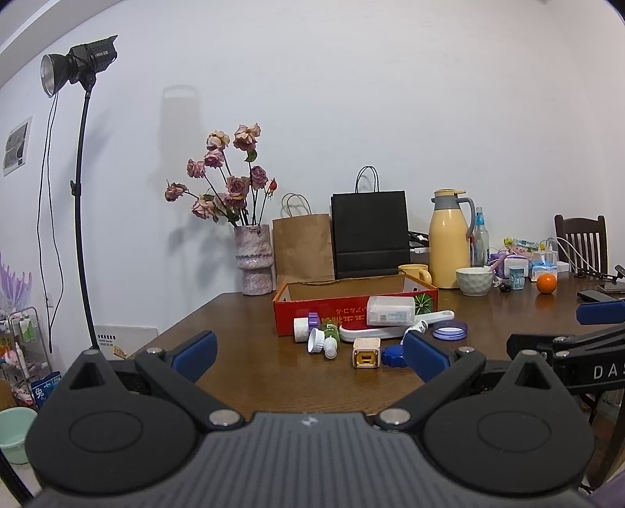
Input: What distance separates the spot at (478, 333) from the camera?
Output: 45.8 centimetres
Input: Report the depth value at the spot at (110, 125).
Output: 105.7 centimetres
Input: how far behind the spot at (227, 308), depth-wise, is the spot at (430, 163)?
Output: 22.2 centimetres
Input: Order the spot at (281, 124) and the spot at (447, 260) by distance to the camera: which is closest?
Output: The spot at (447, 260)
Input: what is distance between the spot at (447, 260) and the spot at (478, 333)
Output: 41.5 centimetres
